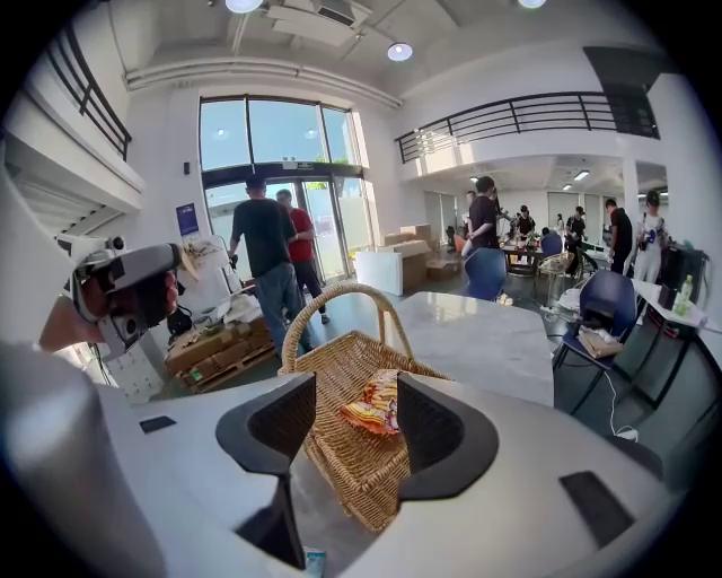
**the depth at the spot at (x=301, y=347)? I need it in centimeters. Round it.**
182

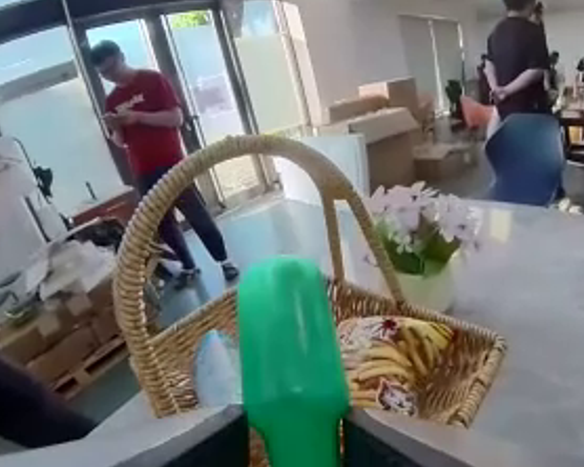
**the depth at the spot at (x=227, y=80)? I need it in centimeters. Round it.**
347

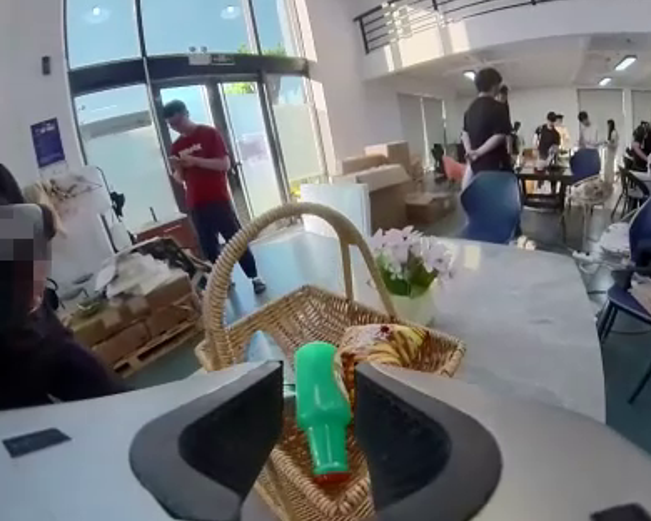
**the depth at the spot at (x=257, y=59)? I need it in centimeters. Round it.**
294

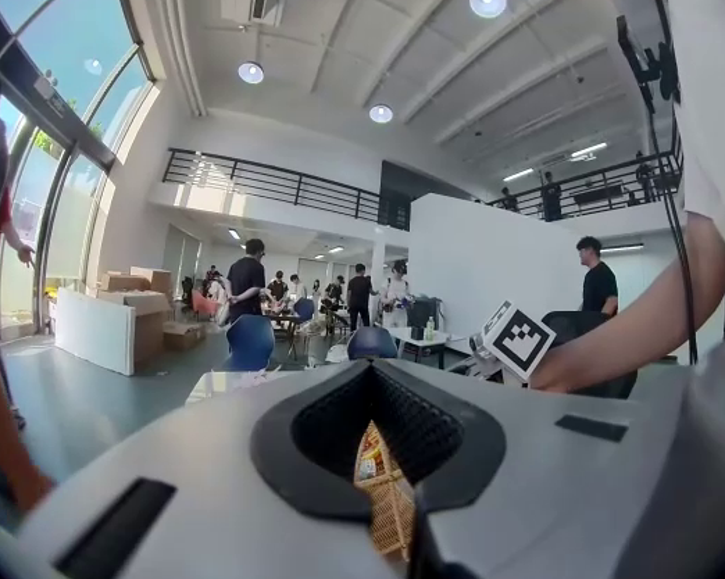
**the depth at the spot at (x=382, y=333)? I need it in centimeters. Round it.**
195

